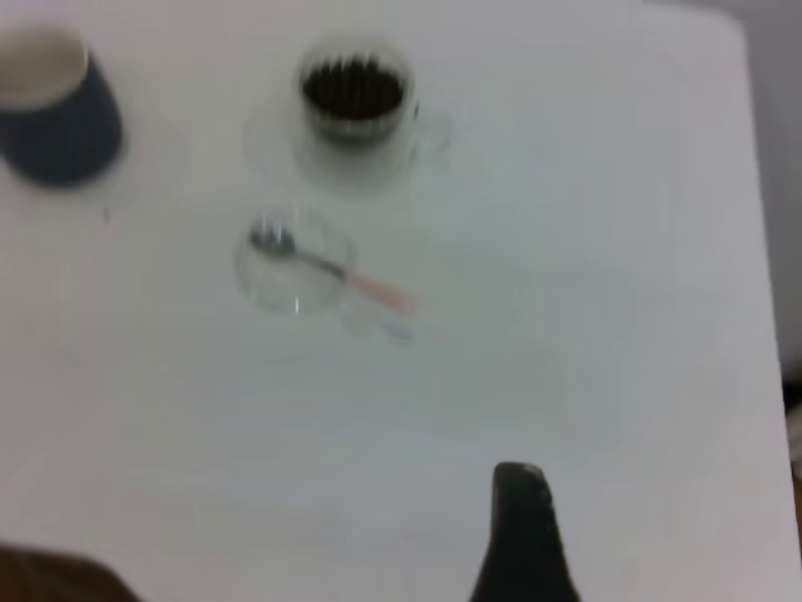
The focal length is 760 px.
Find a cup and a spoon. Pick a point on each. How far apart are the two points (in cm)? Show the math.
Cup: at (59, 113), depth: about 52.5 cm
Spoon: at (268, 237), depth: about 57.5 cm
Gap in the image plane: about 15.6 cm
Depth gap = 57.5 - 52.5 = 5.0 cm
Distance = sqrt(gap in the image plane^2 + depth gap^2) = sqrt(15.6^2 + 5.0^2) = 16.4 cm
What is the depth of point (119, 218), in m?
0.573
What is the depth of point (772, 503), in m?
0.510
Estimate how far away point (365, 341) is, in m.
0.544
